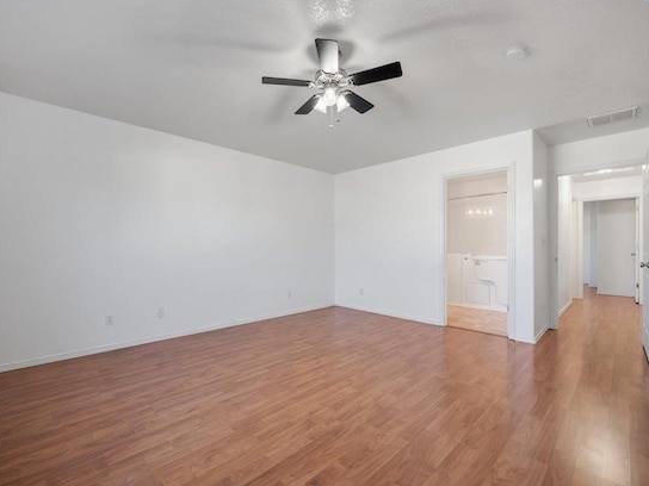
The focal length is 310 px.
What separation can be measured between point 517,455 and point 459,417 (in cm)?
41

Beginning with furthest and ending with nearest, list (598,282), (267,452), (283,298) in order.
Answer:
(598,282) > (283,298) > (267,452)

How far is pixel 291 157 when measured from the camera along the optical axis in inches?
200

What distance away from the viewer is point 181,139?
4007 mm

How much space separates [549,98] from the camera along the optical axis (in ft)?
10.1

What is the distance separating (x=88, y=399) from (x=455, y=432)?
2695 millimetres

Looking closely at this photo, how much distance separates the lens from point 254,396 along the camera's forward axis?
2440 millimetres

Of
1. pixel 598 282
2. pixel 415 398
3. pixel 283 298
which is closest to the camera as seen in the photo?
pixel 415 398

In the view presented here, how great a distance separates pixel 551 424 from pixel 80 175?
15.5ft

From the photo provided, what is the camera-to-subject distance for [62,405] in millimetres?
2210

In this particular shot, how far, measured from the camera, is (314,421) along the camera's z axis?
2110mm

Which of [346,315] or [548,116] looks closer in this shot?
[548,116]

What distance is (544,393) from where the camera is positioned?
259 cm

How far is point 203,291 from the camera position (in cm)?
423

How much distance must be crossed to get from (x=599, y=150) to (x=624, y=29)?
2710 millimetres

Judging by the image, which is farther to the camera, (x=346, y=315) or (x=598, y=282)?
(x=598, y=282)

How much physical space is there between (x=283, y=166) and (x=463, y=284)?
418cm

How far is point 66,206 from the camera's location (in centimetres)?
313

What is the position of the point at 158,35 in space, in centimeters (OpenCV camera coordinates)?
(-112, -140, 203)

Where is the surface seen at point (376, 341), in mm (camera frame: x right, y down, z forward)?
(634, 1230, 3899)

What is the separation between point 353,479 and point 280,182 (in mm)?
4432

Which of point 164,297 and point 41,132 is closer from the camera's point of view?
point 41,132

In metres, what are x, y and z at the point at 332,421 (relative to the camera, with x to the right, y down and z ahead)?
(0.05, 1.22, 2.12)
